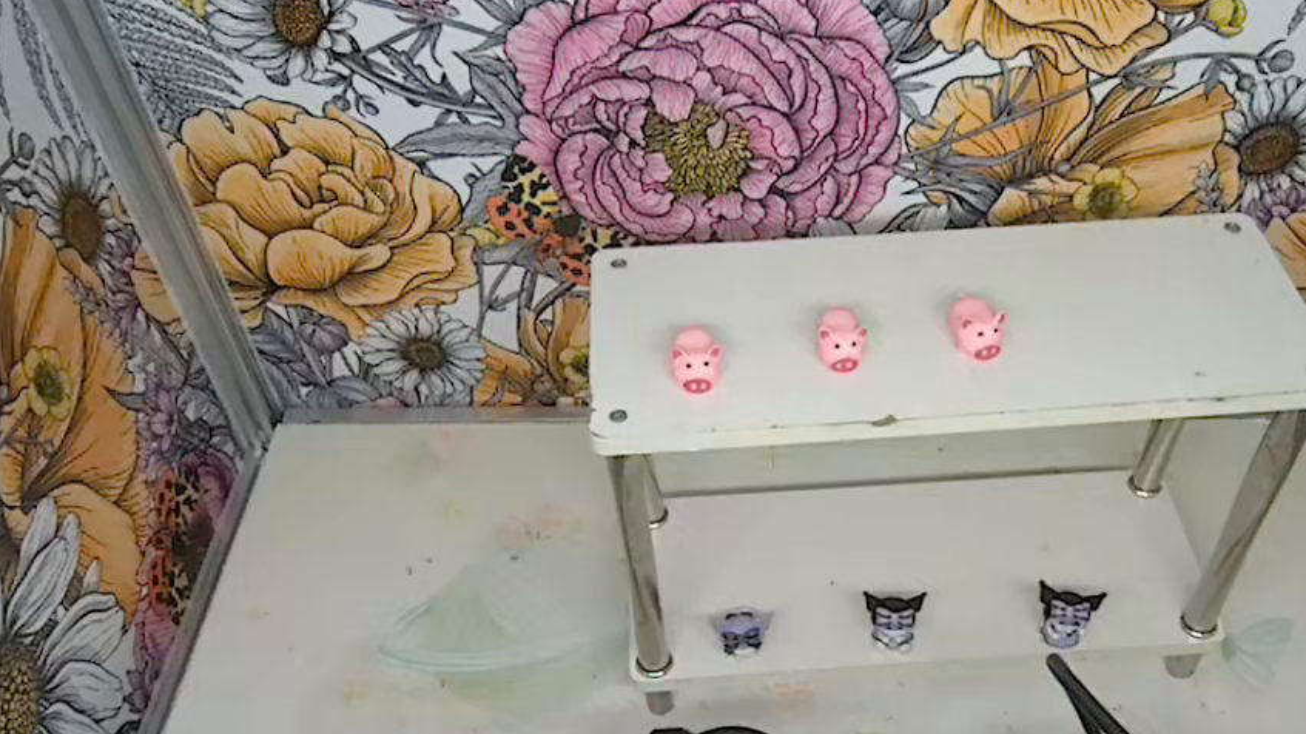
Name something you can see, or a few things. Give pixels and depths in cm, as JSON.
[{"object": "black white kuromi toy", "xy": [893, 617], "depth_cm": 93.7}]
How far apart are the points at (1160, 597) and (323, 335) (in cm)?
84.9
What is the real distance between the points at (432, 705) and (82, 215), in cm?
49.0
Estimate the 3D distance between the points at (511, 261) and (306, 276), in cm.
19.8
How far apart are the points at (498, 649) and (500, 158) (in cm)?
43.4
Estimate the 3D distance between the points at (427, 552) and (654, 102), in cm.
46.3
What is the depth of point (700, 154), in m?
1.034
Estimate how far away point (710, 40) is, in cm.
95.9
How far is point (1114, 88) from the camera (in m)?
1.002
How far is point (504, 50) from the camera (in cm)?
96.2
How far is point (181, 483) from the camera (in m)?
1.113
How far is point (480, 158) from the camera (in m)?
1.032
